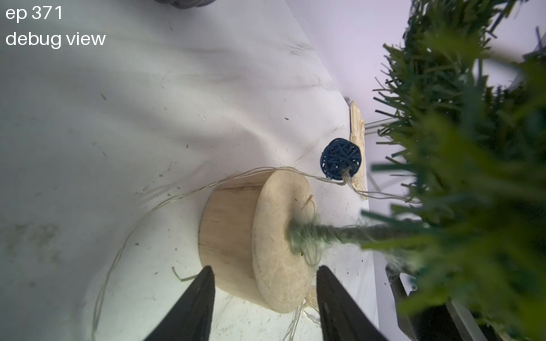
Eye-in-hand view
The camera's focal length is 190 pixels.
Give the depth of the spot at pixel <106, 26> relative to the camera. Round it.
The depth is 10 centimeters.
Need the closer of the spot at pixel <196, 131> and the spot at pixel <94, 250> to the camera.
The spot at pixel <94, 250> is nearer the lens.
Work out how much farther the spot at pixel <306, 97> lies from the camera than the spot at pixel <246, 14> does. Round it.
11 centimeters, approximately.
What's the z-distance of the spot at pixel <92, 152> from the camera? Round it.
9 centimeters, roughly.
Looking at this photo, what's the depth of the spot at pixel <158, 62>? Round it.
Around 12 centimeters.
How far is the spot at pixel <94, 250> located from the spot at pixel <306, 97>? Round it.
Just about 30 centimeters.
